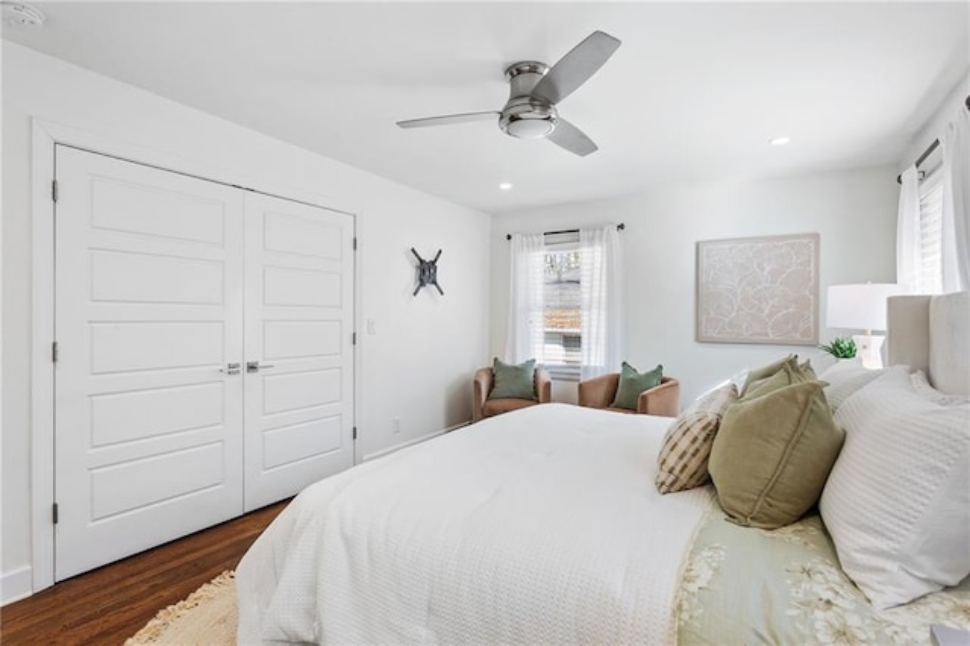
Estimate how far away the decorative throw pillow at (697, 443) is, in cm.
153.7
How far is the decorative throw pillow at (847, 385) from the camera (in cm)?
166.5
